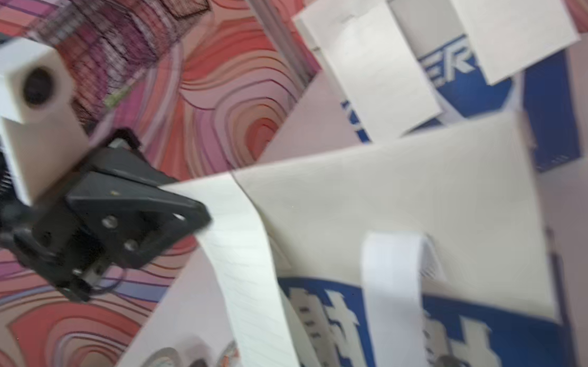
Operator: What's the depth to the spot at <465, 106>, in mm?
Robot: about 323 mm
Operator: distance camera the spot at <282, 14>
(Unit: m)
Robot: about 0.794 m
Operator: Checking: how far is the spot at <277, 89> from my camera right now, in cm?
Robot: about 85.0 cm
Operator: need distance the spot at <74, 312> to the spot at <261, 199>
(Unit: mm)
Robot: about 592 mm
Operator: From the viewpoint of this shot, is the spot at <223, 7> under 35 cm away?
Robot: no
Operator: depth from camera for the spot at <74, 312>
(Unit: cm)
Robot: about 62.7 cm
